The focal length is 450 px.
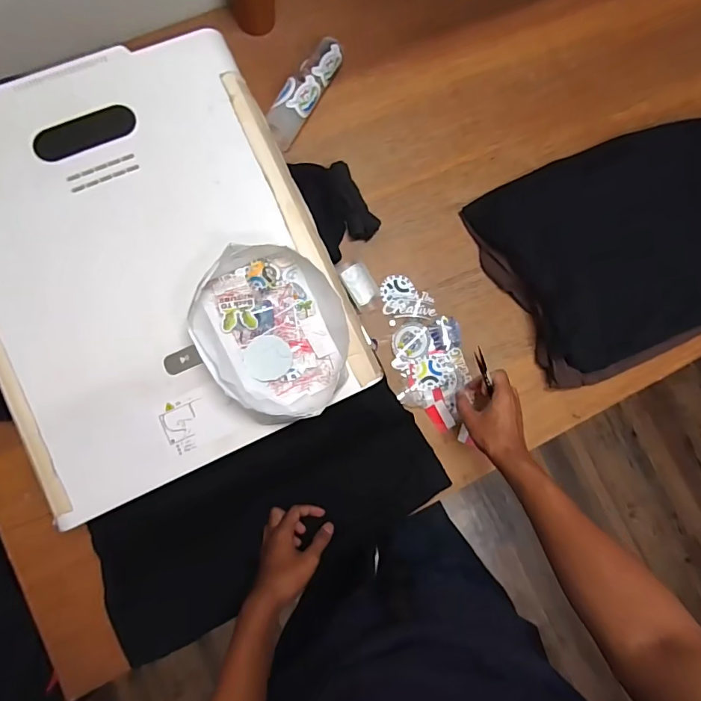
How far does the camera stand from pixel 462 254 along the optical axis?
2.415 ft

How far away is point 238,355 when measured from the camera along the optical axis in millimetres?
523

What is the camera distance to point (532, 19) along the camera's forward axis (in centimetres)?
81.9

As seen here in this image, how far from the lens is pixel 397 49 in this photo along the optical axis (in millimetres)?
795

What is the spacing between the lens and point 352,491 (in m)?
0.70

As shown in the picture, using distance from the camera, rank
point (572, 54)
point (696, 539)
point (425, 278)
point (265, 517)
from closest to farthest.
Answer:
point (265, 517), point (425, 278), point (572, 54), point (696, 539)

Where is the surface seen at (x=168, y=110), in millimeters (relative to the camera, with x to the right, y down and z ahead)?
(-226, -297, 559)

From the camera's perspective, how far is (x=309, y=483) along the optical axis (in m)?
0.69

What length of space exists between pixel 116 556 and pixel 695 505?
1.79 metres

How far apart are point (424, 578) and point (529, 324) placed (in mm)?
421

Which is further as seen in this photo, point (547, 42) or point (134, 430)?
point (547, 42)

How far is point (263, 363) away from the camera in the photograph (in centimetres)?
52.5

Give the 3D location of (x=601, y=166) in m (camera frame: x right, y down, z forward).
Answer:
(0.421, -0.308, 0.753)

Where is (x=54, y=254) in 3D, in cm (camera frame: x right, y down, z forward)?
(-35.1, -11.4, 53.4)

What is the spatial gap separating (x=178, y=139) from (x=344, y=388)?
0.37 meters

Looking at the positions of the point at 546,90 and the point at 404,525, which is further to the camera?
the point at 546,90

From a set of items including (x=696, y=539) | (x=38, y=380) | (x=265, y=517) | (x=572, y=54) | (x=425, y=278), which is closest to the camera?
(x=38, y=380)

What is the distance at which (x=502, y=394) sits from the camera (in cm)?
61.6

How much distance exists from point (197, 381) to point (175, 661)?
1.24 m

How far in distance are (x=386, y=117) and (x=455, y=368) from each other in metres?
0.44

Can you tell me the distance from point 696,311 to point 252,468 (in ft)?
2.51

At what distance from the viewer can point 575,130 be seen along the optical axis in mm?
785

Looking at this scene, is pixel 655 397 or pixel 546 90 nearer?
pixel 546 90
